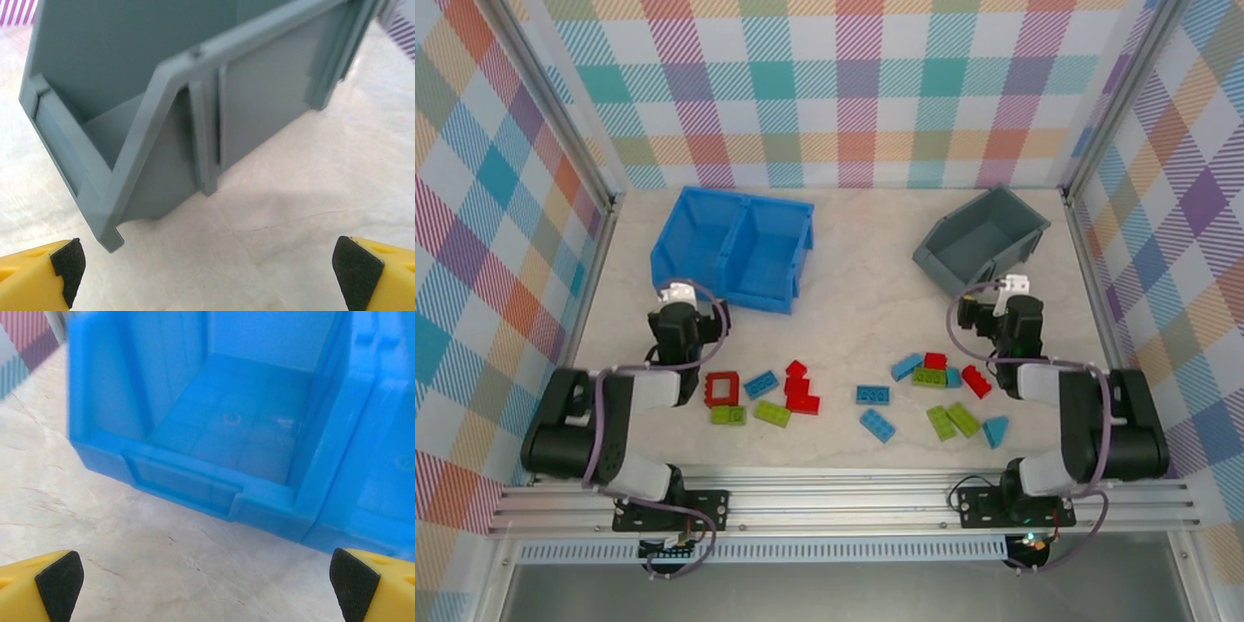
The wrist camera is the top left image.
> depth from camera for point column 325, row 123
23 cm
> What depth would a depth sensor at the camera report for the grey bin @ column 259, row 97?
16 cm
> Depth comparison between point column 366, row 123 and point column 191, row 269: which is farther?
Point column 366, row 123
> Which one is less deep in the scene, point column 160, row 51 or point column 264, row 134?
Point column 264, row 134
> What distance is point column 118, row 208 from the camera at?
13 cm
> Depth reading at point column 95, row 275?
16 cm
